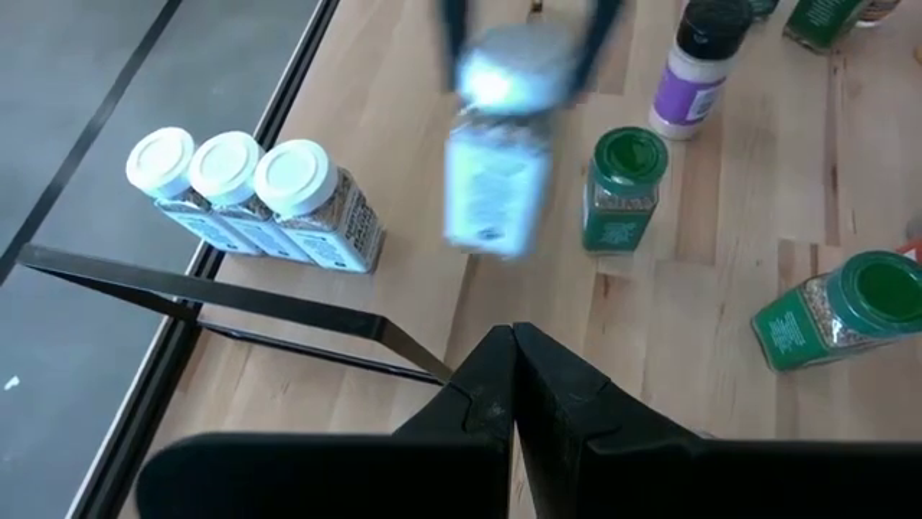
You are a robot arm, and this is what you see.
Operator: If the white-lidded jar seen at x=159, y=163 stays put, which way does the green-lidded jar seen at x=628, y=160 go to reach it, right or left?
Options: left | right
Robot: left
Operator: Is the green-lidded jar seen at x=628, y=160 narrower than 6 cm or not?
Options: Yes | No
Robot: Yes
